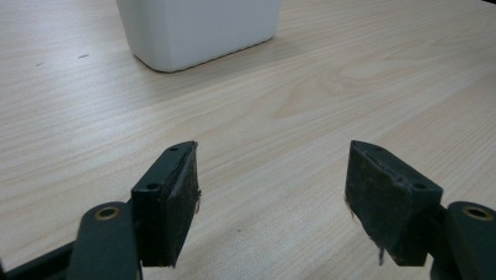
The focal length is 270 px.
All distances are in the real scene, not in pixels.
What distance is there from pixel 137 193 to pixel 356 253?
10.5 centimetres

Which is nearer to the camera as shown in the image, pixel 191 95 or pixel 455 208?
pixel 455 208

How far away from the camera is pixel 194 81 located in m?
0.216

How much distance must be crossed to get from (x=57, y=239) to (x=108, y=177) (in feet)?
0.120

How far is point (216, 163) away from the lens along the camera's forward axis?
6.18 inches

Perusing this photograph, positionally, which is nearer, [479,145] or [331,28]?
[479,145]

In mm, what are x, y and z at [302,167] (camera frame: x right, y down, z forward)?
(32, 17, 159)

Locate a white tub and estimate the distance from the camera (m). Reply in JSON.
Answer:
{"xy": [199, 26], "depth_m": 0.205}

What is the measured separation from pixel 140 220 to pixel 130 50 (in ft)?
0.726

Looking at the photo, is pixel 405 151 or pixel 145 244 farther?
pixel 405 151

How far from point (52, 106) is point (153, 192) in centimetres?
16.4

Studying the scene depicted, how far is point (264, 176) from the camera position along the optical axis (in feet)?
0.502

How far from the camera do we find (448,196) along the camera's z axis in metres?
0.152

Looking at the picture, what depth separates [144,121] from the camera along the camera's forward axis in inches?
7.02

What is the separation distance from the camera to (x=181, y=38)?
0.660 feet

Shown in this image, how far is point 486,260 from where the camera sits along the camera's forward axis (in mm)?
48

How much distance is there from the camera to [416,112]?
20.9cm

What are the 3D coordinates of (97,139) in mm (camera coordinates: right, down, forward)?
(-92, 0, 164)
